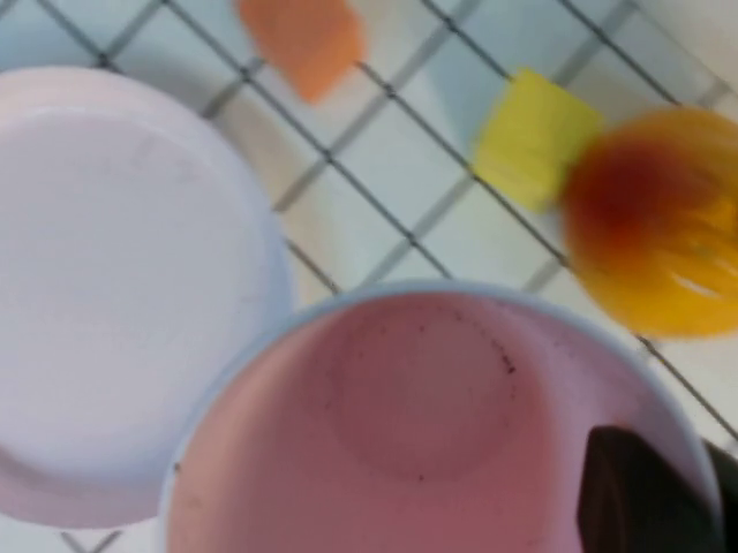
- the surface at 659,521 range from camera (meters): 0.084
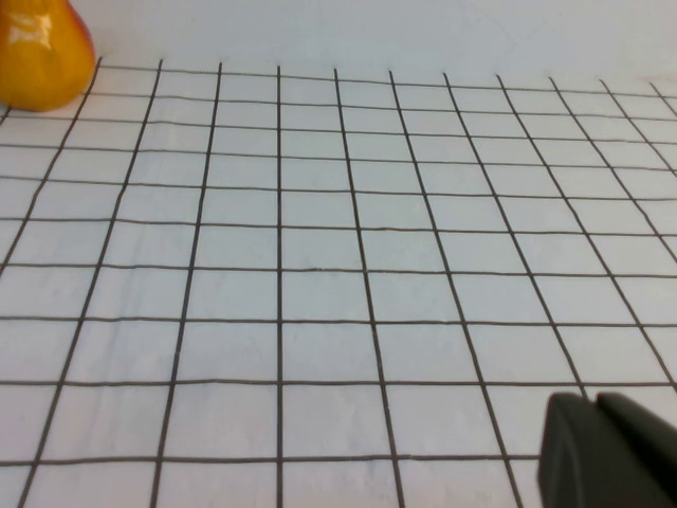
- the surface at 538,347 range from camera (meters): 0.337
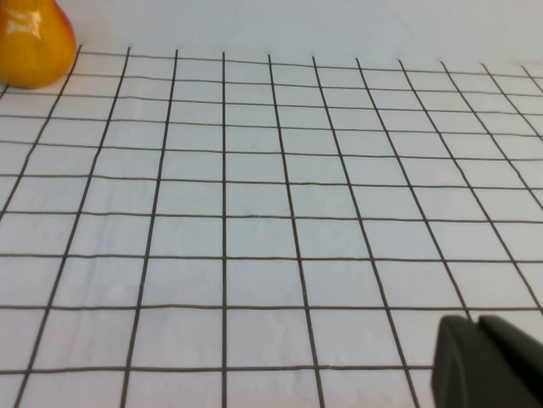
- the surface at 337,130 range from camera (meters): 0.465
